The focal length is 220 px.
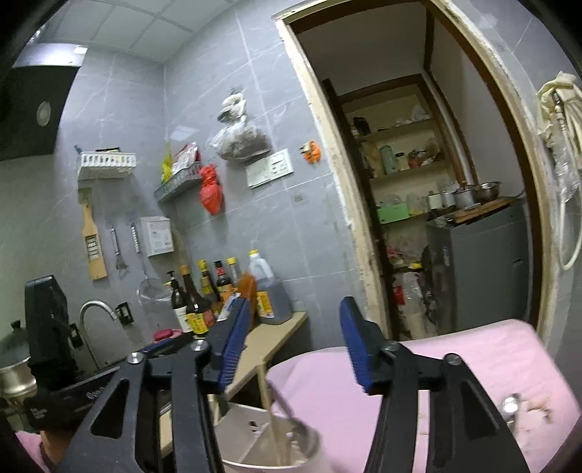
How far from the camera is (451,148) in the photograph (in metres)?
1.339

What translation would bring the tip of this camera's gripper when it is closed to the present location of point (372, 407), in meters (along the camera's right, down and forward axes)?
(0.121, 0.212, 0.131)

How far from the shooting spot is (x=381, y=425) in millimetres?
42

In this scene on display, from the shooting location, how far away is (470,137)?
1.053m

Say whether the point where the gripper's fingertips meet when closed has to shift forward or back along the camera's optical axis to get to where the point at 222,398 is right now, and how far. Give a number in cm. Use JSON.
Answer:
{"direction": "forward", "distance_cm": 7.2}

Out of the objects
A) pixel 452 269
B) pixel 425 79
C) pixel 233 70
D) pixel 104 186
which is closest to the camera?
pixel 104 186

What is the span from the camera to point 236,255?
846 millimetres

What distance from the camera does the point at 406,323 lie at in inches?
55.91

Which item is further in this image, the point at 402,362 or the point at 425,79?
the point at 425,79

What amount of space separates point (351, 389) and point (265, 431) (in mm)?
201

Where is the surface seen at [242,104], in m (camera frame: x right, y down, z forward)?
(-0.172, -0.485, 0.649)

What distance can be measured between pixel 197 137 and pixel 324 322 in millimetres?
924

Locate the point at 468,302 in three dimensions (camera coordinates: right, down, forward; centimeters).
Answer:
(84.0, 27.3, 80.0)

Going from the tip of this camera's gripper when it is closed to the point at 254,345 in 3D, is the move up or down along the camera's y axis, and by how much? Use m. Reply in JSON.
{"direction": "down", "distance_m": 0.247}

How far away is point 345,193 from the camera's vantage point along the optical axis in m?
0.649

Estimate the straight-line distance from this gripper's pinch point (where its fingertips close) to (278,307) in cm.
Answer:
59.7

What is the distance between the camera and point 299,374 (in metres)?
0.365

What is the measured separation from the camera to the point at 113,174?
25.08 inches

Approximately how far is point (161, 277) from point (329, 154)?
80.6 centimetres

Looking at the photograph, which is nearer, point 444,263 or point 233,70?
point 233,70

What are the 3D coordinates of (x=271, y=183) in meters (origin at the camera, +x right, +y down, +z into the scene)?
(-0.070, -0.206, 0.730)

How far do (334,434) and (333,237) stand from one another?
0.541 metres

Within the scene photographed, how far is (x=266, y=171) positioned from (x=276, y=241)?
23.9 centimetres

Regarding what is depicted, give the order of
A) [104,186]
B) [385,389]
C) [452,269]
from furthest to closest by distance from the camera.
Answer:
[452,269] → [104,186] → [385,389]

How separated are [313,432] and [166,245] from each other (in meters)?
0.878

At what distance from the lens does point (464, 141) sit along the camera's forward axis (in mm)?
1172

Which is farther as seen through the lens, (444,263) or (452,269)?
(444,263)
